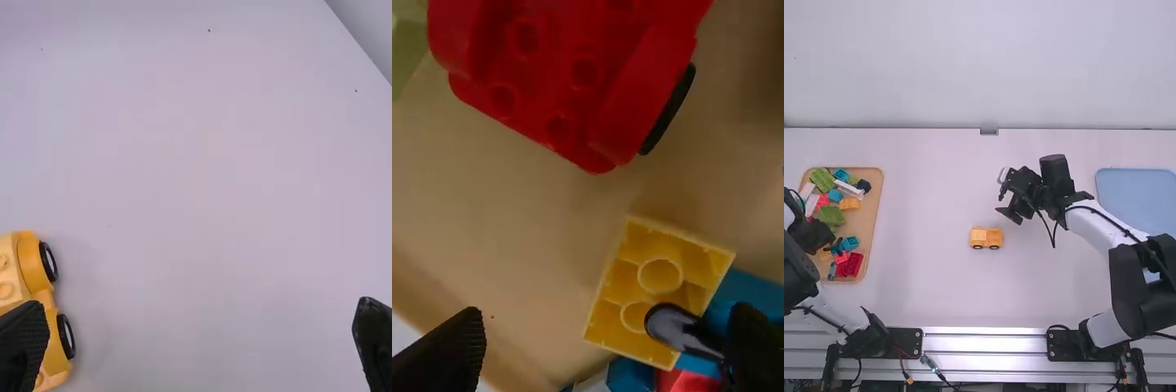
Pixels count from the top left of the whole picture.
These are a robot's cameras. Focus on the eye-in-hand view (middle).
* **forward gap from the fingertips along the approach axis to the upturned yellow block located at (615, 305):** 1.7 centimetres.
